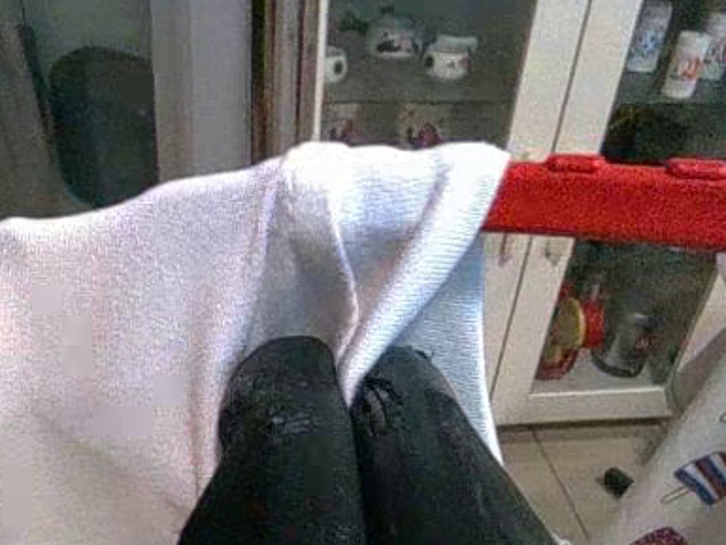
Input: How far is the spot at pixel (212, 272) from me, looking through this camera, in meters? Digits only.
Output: 0.101
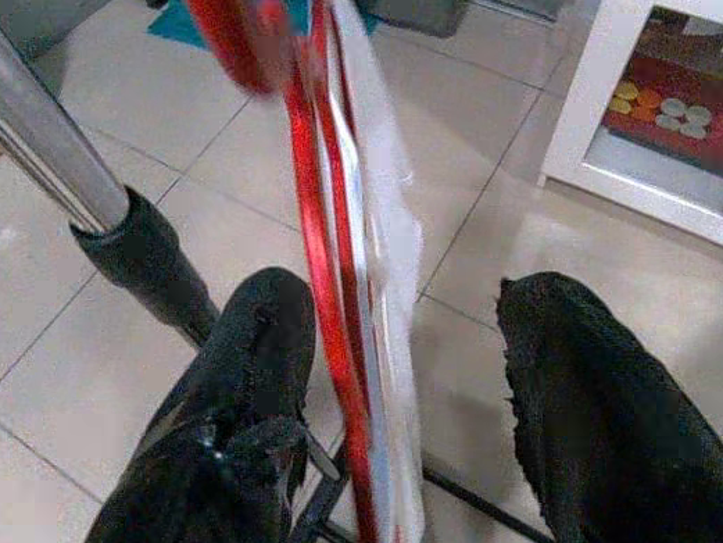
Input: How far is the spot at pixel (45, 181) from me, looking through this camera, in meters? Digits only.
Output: 0.155
